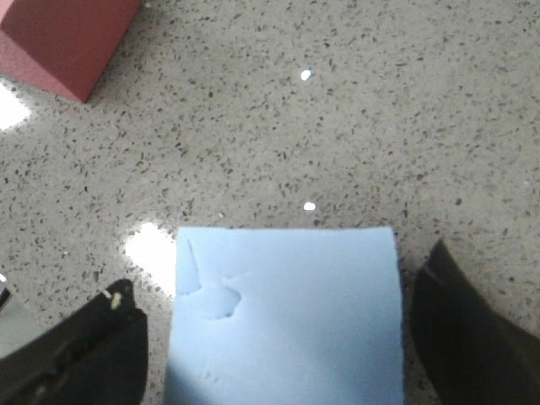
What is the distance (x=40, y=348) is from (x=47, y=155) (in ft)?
0.442

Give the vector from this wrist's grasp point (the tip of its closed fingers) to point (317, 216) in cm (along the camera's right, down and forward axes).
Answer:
(1.8, -2.2, 5.6)

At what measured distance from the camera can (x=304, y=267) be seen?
0.108 meters

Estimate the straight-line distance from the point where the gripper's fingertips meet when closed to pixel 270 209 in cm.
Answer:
6.4

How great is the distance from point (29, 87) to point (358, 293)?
0.610 ft

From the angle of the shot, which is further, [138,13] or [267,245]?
[138,13]

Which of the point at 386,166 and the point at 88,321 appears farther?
the point at 386,166

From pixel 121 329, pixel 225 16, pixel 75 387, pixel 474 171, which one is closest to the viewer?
pixel 75 387

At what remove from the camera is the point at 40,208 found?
0.611ft

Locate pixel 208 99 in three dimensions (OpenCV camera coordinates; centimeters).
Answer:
(-2.7, -4.3, 19.2)

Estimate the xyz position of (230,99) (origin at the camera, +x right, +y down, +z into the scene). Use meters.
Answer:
(-0.017, -0.043, 0.191)

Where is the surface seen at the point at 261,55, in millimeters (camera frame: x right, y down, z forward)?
(-3, -65, 196)

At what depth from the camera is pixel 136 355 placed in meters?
0.111

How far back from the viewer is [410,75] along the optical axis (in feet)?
0.609

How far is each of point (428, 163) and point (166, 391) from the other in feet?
0.431

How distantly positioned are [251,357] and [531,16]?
190 millimetres

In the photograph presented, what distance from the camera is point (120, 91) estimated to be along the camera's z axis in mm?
198

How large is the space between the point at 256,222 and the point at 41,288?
9.5cm

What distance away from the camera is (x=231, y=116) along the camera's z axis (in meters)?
0.189

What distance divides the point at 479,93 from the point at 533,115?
0.91 inches

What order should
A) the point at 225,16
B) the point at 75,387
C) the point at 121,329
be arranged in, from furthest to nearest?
the point at 225,16
the point at 121,329
the point at 75,387

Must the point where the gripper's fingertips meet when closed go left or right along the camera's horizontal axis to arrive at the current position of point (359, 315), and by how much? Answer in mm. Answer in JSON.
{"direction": "right", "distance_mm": 20}

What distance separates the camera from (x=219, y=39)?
200 mm

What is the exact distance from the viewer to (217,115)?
0.190m

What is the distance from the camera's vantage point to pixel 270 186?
0.178 m

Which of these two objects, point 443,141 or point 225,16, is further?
point 225,16

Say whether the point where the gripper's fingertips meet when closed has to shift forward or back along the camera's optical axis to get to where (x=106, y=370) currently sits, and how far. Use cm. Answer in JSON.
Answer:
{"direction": "back", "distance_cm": 2.2}
